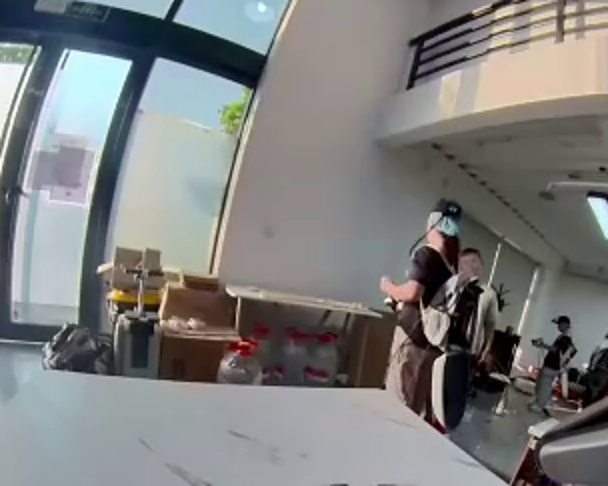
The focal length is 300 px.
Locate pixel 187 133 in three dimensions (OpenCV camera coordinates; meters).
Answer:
(-0.949, -0.918, 2.531)

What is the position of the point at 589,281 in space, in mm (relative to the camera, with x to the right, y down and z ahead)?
(4712, 298, 3765)

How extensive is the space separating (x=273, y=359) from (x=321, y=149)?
5.867 ft

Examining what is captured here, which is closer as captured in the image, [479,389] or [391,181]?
[391,181]

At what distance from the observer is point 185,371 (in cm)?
159.1

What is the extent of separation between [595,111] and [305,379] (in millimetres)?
2576

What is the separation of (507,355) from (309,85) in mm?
4372

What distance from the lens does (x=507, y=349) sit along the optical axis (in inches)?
147.36

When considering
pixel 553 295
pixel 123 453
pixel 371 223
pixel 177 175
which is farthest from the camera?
pixel 553 295

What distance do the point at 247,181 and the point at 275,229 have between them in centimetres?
43.4

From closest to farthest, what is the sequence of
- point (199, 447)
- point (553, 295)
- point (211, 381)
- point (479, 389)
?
1. point (199, 447)
2. point (211, 381)
3. point (479, 389)
4. point (553, 295)

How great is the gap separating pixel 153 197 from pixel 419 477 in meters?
2.619

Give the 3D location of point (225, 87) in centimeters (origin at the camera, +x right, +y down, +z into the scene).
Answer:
(-68.4, -134.7, 263.9)

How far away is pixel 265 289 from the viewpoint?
2506 mm

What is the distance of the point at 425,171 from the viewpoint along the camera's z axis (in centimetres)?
317.5

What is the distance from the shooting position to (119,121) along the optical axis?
7.472ft

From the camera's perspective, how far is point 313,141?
8.774 feet

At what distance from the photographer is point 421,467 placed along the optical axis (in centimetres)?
32.4

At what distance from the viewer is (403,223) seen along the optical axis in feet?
10.128

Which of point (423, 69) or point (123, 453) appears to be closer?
point (123, 453)

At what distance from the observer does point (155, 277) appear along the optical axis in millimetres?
1828

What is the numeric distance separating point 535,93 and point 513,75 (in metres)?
0.253

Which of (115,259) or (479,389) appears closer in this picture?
(115,259)
